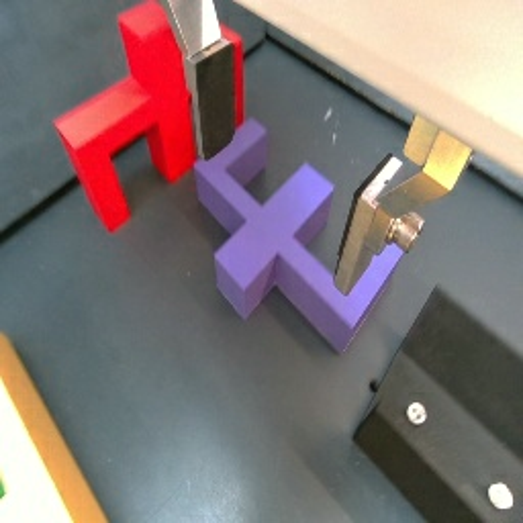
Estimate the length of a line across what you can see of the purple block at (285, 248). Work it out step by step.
Real size ~ 15.4 cm
Opposite edges: (197, 163), (360, 321)
Size in the image = sqrt((360 - 197)**2 + (321 - 163)**2) = 227 px
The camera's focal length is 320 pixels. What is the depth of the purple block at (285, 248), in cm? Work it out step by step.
Distance from the camera = focal length * real size / size in the image = 320 * 15.4 / 227 = 21.7 cm
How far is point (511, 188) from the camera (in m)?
0.287
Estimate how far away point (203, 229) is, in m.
0.269
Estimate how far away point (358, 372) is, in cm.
21.7
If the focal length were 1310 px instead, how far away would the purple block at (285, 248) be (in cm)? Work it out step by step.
Distance from the camera = focal length * real size / size in the image = 1310 * 15.4 / 227 = 88.9 cm
